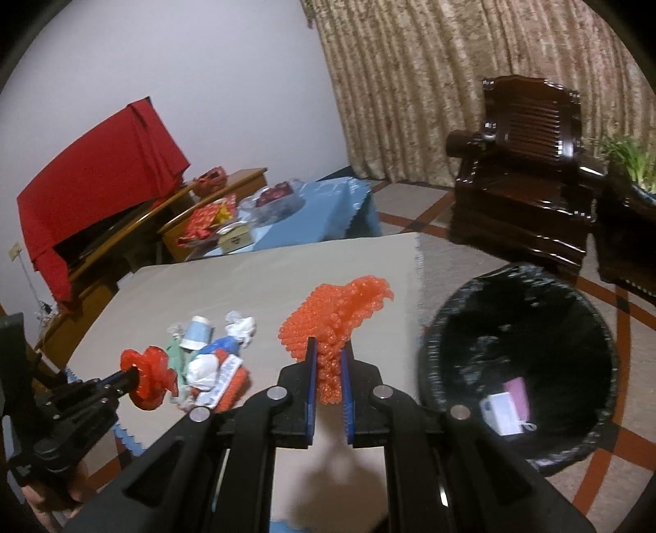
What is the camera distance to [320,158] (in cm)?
236.2

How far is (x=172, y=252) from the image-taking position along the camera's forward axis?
1.342 m

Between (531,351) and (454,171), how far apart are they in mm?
1974

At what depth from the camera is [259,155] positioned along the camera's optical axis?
1.941 meters

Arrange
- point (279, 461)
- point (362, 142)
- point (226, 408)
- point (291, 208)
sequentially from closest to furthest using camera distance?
point (279, 461), point (226, 408), point (291, 208), point (362, 142)

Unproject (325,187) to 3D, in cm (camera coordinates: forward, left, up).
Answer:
(107.2, 1.0, 41.1)

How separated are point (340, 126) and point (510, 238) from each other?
6.937 ft

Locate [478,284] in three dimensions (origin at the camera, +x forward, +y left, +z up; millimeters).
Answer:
(369, -252, -9)

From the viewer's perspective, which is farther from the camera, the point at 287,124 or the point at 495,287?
the point at 287,124

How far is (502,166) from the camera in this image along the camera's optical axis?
4.049 feet

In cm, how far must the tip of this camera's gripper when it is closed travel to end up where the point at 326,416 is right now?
23.7

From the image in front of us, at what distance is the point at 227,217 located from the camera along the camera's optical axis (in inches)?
35.81

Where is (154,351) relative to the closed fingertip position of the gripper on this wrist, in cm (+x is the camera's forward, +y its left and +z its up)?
(5.6, 16.0, -2.9)

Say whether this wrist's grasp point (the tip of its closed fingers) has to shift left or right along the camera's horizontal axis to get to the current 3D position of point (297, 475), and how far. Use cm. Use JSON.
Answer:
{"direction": "left", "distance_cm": 4.0}

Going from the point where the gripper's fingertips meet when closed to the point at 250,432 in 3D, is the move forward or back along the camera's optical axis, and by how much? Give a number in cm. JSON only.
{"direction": "back", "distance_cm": 7.0}

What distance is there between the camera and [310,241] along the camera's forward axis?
71.0cm

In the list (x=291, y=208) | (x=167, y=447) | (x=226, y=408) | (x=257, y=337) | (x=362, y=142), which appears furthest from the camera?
(x=362, y=142)

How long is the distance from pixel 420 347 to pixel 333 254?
334 millimetres

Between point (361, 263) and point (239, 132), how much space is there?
184.8cm

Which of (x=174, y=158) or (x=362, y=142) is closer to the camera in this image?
(x=174, y=158)

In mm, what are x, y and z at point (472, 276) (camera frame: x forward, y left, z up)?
(1097, -708, 14)

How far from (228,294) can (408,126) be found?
211.5 cm

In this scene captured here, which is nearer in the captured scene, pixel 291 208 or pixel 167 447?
pixel 167 447

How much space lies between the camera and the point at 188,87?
127.9cm

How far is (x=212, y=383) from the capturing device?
34.8 cm

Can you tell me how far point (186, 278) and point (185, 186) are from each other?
2.938 ft

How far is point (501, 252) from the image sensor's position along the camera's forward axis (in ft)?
3.731
